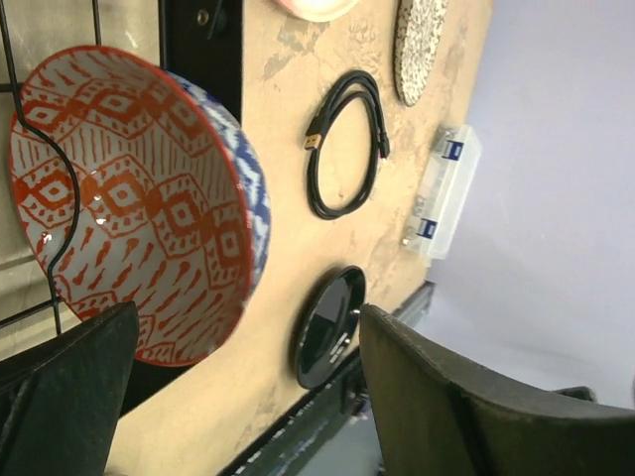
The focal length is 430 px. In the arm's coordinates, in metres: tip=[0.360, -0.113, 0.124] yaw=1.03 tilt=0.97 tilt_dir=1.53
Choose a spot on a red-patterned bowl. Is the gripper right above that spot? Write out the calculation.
Red-patterned bowl: pixel (140, 198)
Where the gripper would land: (71, 228)
Offset right in the image ≈ 0.001 m
Offset up in the image ≈ 0.028 m
Image right, in the arm's axes = (cos(yaw), sin(yaw)) = (cos(1.03), sin(1.03)) = (0.515, 0.857)
Image up, in the arm's axes = (-sin(yaw), cos(yaw)) = (-0.857, 0.515)
Move = offset right * image right + offset up * image up = 0.001 * (0.515, 0.857) + 0.028 * (-0.857, 0.515) = (-0.023, 0.015) m
Goal = tip + move = (0.360, -0.113) + (-0.023, 0.015) = (0.337, -0.098) m
Distance to move = sqrt((-0.023)^2 + 0.015^2) = 0.027 m
Lined up (within 0.02 m)? 0.027 >= 0.02, so no
